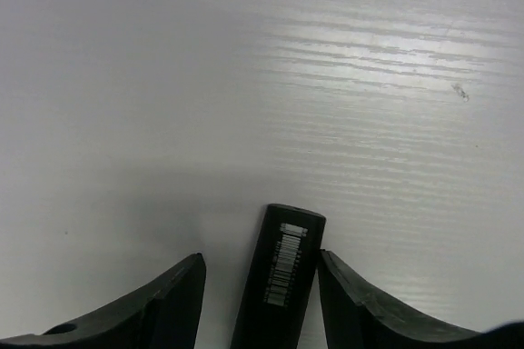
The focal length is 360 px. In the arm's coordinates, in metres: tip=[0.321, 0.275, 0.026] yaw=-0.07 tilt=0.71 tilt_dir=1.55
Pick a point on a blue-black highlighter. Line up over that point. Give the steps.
Blue-black highlighter: pixel (276, 294)
Spot straight below the gripper: (260, 261)
Offset right in the picture ≈ 0.007 m
Offset up in the picture ≈ -0.009 m
Picture right, in the arm's axes = (cos(yaw), sin(yaw)) = (cos(-0.07), sin(-0.07)) = (0.998, -0.070)
Picture up, in the arm's axes = (-sin(yaw), cos(yaw)) = (0.070, 0.998)
Move = offset right × picture right + offset up × picture up = 0.007 × (0.998, -0.070) + (-0.009) × (0.070, 0.998) = (0.006, -0.009) m
Goal = tip + move = (0.321, 0.275) + (0.006, -0.009) = (0.327, 0.266) m
Length of the move = √(0.006² + (-0.009)²) = 0.011 m
Already lined up (within 0.02 m)? 0.011 < 0.02, so yes
